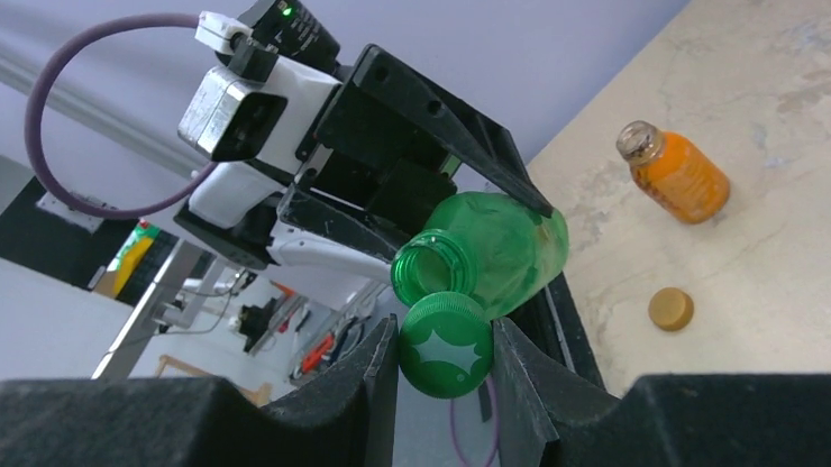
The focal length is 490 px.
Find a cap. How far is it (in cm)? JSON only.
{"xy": [445, 340], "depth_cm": 13.0}
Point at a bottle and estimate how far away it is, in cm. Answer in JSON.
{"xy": [676, 175], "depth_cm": 44.3}
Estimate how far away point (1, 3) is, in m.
0.65
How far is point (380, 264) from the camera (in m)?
0.59
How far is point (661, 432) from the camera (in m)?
0.03
